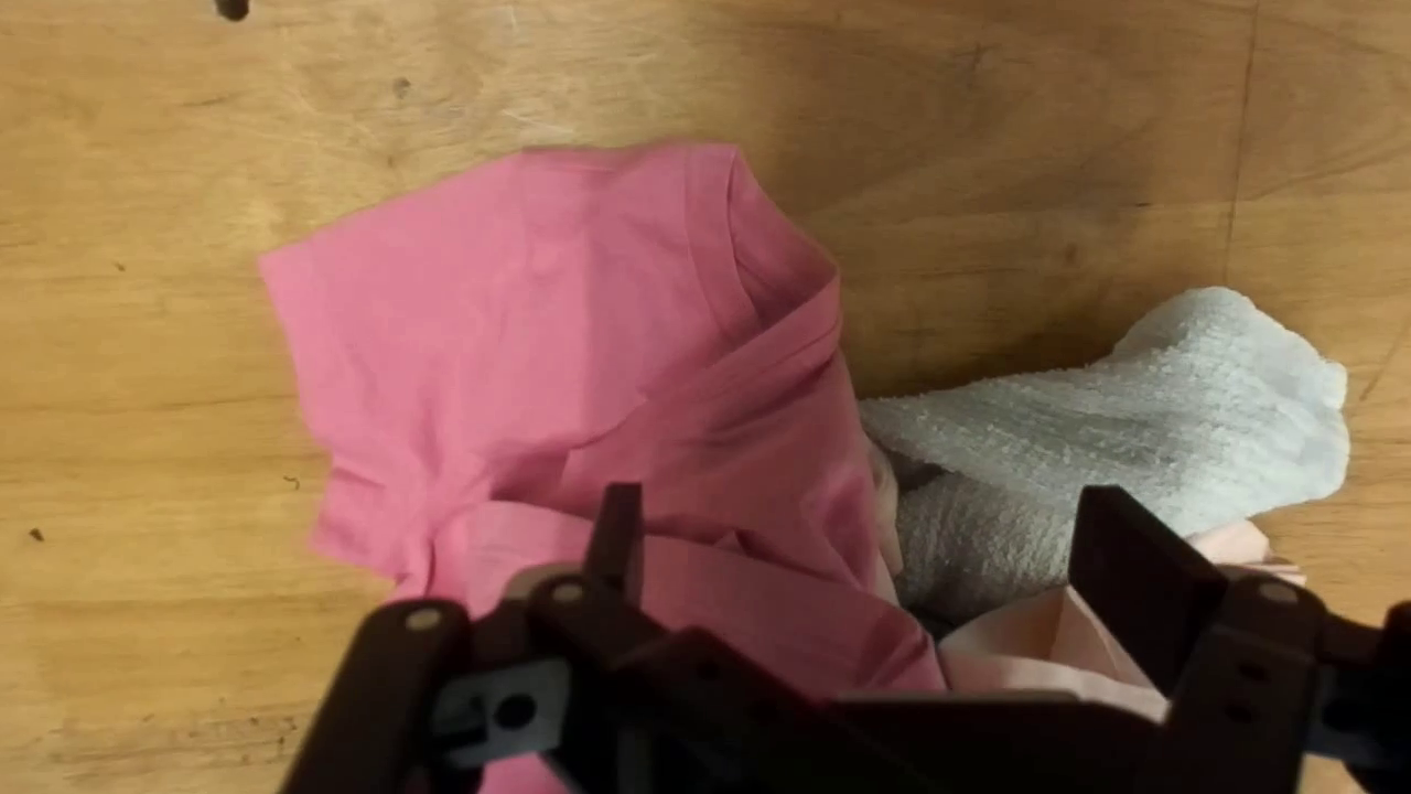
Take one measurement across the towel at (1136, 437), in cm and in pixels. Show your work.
Physical size: about 14.2 cm
Edges: (897, 519), (1344, 368)
Size in pixels = sqrt((1344 - 897)^2 + (519 - 368)^2) = 472 px
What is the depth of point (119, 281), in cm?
24.2
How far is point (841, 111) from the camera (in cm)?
23.6
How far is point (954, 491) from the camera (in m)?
0.241
